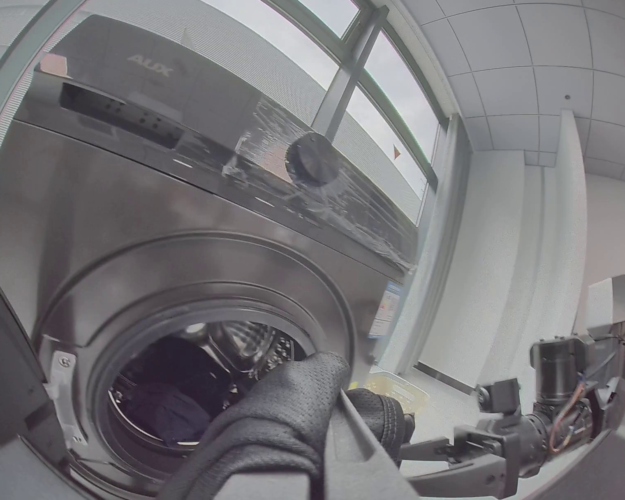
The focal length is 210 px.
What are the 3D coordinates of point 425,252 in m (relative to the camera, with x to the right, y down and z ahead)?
(1.037, 0.008, 1.818)

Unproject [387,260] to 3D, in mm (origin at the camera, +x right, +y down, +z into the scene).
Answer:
(123, 16, 342)

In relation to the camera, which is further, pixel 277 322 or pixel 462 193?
pixel 462 193

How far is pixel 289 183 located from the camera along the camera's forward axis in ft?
0.691

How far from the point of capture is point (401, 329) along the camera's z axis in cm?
174.4

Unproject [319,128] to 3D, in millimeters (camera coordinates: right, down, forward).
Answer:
(36, -656, 1066)

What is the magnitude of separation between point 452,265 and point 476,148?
5.124ft

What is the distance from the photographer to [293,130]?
21.1cm

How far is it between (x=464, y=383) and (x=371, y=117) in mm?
2614

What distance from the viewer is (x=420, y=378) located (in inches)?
71.31

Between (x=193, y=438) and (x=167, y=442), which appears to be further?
(x=193, y=438)

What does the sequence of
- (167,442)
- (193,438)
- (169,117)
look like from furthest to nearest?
(193,438)
(167,442)
(169,117)

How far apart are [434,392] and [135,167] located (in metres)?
2.310

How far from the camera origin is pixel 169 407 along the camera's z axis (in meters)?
0.280

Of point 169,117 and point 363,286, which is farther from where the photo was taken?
point 363,286

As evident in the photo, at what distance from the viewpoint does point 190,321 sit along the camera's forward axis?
0.583 ft

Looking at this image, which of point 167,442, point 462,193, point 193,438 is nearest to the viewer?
point 167,442

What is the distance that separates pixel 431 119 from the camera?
6.300ft

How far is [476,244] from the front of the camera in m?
2.005

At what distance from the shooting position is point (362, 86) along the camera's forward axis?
124.9 centimetres

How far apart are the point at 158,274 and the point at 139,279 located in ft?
0.057

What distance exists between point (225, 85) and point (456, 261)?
2603 millimetres

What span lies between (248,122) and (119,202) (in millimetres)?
131
